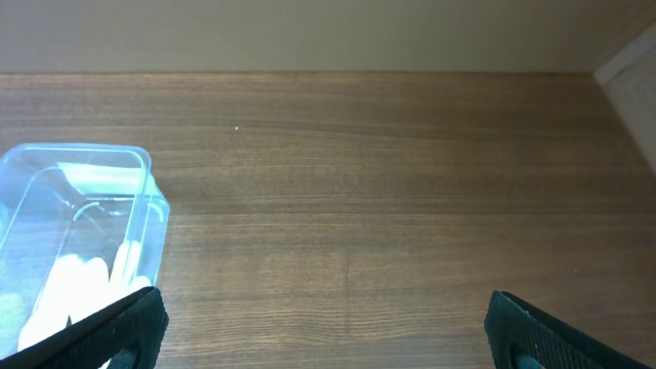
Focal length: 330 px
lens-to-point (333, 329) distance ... 35.3 cm.
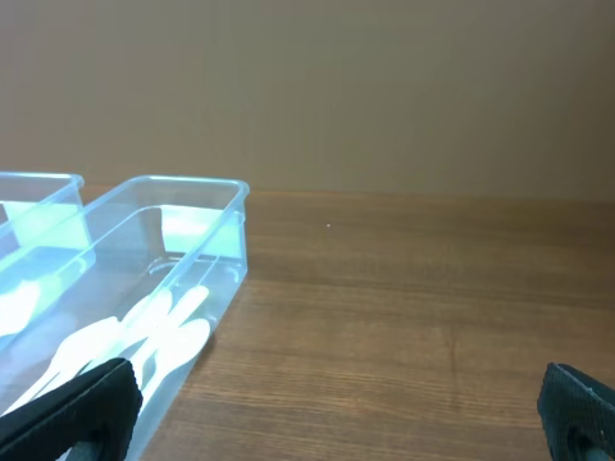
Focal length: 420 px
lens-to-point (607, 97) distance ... 50.6 cm.
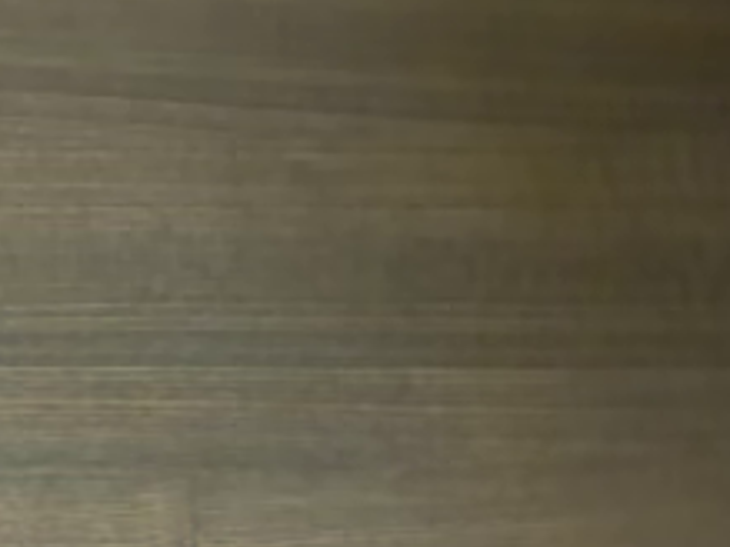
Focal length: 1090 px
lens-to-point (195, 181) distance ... 45.3 cm.
